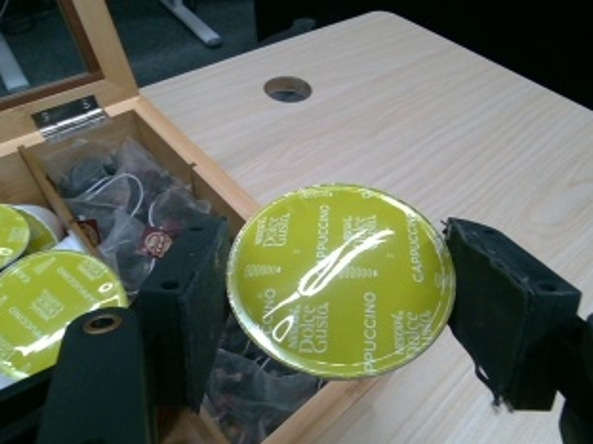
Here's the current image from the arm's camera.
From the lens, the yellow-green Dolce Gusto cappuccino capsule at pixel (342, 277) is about 8 cm away.
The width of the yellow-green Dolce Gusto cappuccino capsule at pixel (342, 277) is 5 cm.
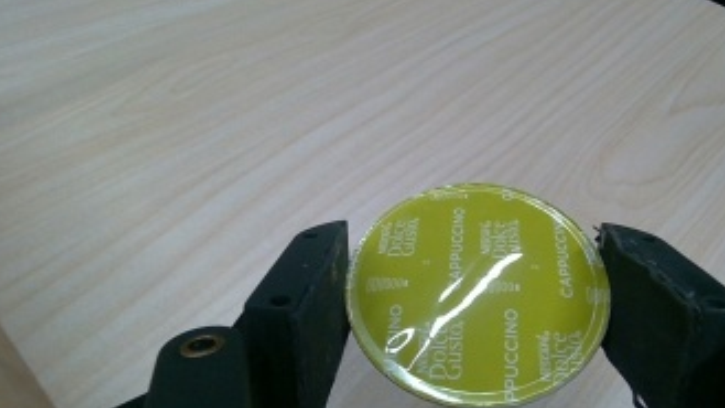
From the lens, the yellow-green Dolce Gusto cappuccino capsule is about 8 cm away.
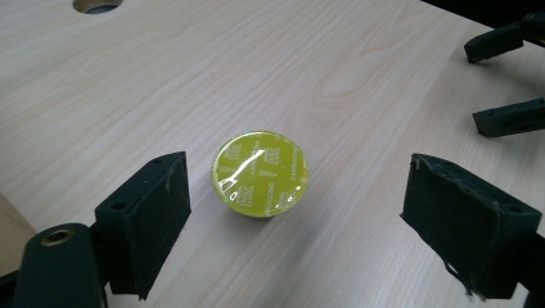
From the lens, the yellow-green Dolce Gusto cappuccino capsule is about 15 cm away.
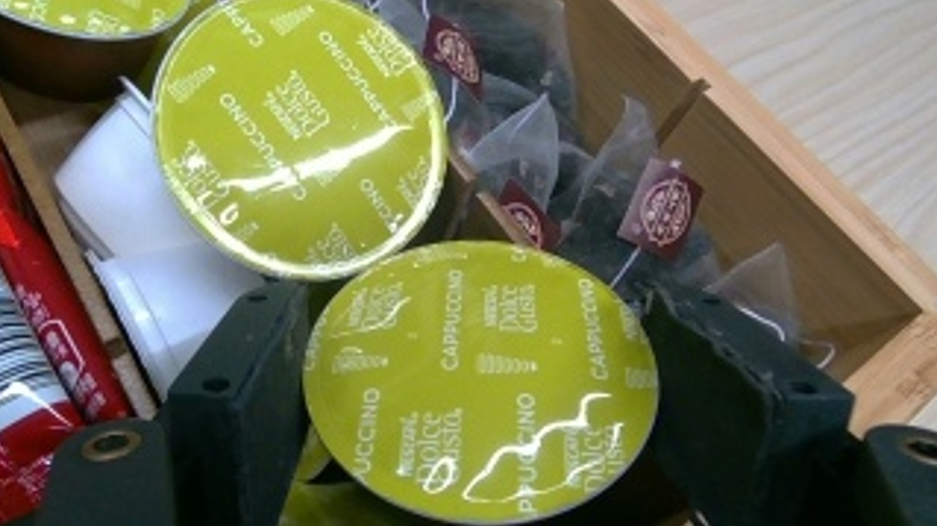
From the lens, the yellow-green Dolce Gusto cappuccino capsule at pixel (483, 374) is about 8 cm away.
